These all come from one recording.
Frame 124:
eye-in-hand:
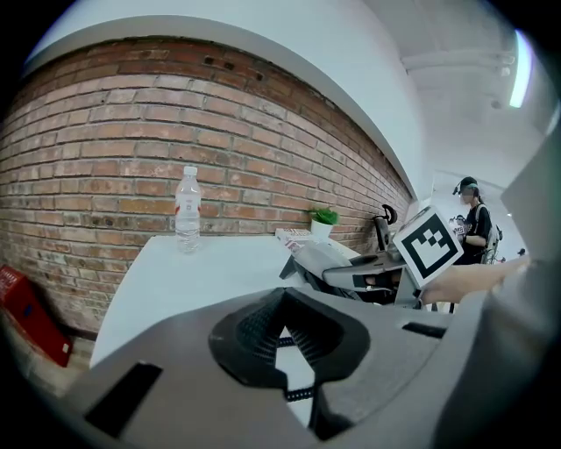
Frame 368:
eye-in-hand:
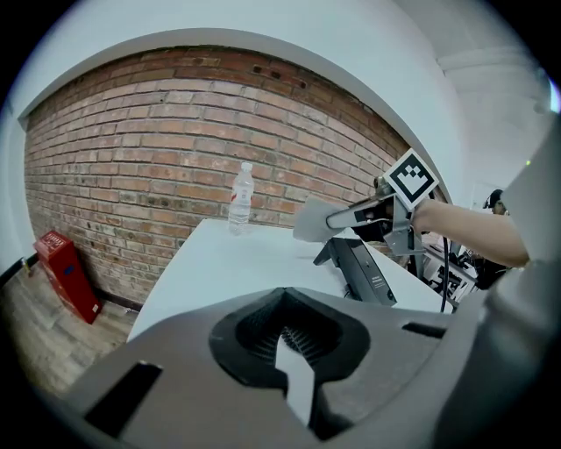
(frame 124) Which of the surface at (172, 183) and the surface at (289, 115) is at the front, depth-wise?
surface at (172, 183)
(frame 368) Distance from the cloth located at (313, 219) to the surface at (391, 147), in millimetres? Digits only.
830
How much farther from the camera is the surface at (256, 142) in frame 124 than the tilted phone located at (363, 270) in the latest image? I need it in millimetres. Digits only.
174
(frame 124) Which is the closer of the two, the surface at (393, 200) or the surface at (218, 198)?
surface at (218, 198)
